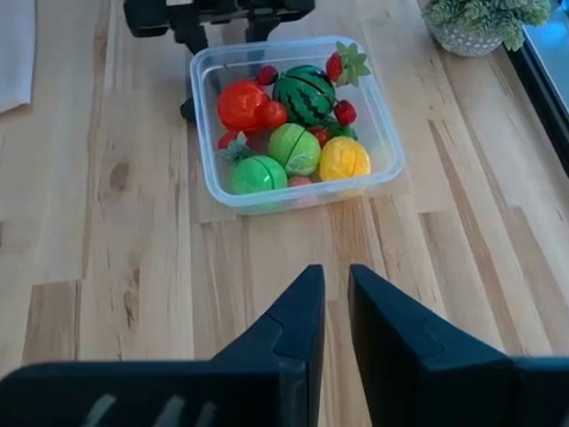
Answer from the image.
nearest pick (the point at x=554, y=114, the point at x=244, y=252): The point at x=244, y=252.
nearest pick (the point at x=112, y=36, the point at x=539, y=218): The point at x=539, y=218.
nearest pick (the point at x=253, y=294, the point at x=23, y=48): The point at x=253, y=294.
